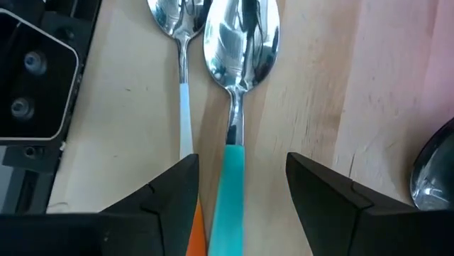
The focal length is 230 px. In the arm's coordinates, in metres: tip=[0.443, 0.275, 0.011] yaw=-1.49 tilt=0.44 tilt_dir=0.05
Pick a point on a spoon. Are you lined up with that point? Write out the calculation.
Spoon: at (237, 107)
Spot straight below the gripper: (247, 165)
Gap right in the picture ≈ -0.005 m
Gap up in the picture ≈ 0.028 m
Picture right, in the arm's axes = (cos(yaw), sin(yaw)) = (cos(-1.49), sin(-1.49)) = (0.081, -0.997)
Picture up, in the arm's axes = (-sin(yaw), cos(yaw)) = (0.997, 0.081)
Move = gap right · picture right + gap up · picture up = -0.005 · (0.081, -0.997) + 0.028 · (0.997, 0.081) = (0.028, 0.007) m
New position = tip + move = (0.443, 0.275) + (0.028, 0.007) = (0.471, 0.282) m
Distance to move = √(0.028² + 0.007²) = 0.029 m
Lined up (within 0.02 m)? 0.029 ≥ 0.02, so no
